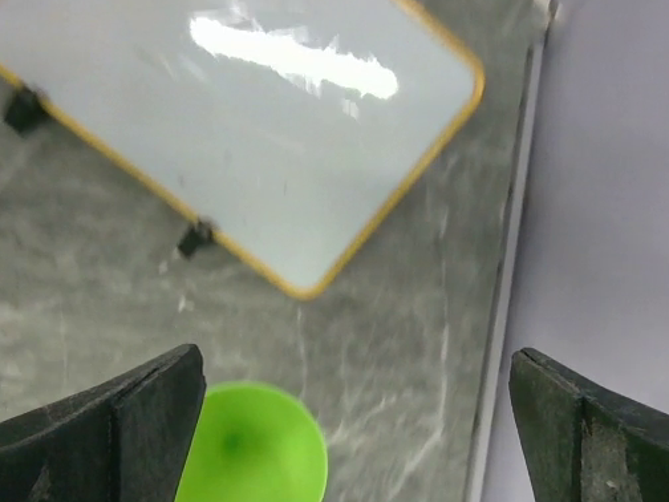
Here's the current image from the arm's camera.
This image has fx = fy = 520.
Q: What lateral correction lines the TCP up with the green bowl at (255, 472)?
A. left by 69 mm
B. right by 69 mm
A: A
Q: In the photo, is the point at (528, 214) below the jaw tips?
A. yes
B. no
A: B
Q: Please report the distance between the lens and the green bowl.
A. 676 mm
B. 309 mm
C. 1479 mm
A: B
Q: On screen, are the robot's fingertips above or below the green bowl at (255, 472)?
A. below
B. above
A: B
